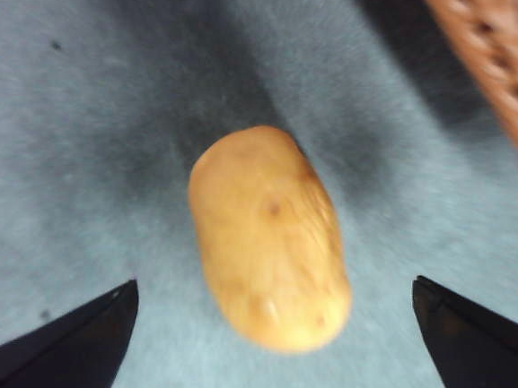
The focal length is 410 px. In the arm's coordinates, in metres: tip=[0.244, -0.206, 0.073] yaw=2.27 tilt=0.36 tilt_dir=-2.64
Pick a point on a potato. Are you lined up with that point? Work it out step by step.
Potato: pixel (268, 237)
Going straight down, the gripper lands at: (274, 286)
Gap right in the picture ≈ -0.002 m
Gap up in the picture ≈ 0.016 m
Picture right, in the arm's axes = (cos(yaw), sin(yaw)) = (cos(2.27), sin(2.27)) = (-0.644, 0.765)
Picture up, in the arm's axes = (-sin(yaw), cos(yaw)) = (-0.765, -0.644)
Move = gap right × picture right + gap up × picture up = -0.002 × (-0.644, 0.765) + 0.016 × (-0.765, -0.644) = (-0.011, -0.012) m
Target = tip + move = (0.244, -0.206) + (-0.011, -0.012) = (0.233, -0.218) m
Length of the move = √((-0.011)² + (-0.012)²) = 0.016 m
Lined up (within 0.02 m)? 0.016 < 0.02, so yes
